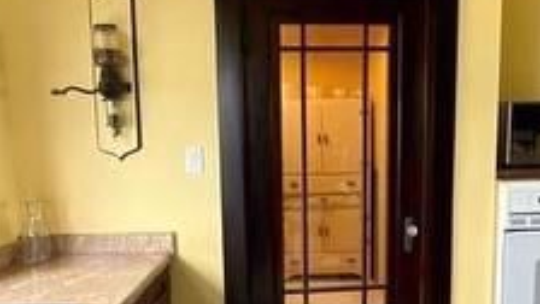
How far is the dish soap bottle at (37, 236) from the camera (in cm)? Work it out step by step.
Opposite edges: (34, 200), (38, 264)
Physical size ≈ 26.5 cm
Size in pixels = √((38 - 34)² + (264 - 200)²) = 64 px
Focal length ≈ 580 px
Distance = focal length × physical size / size in pixels = 580 × 26.5 / 64 = 240.2 cm
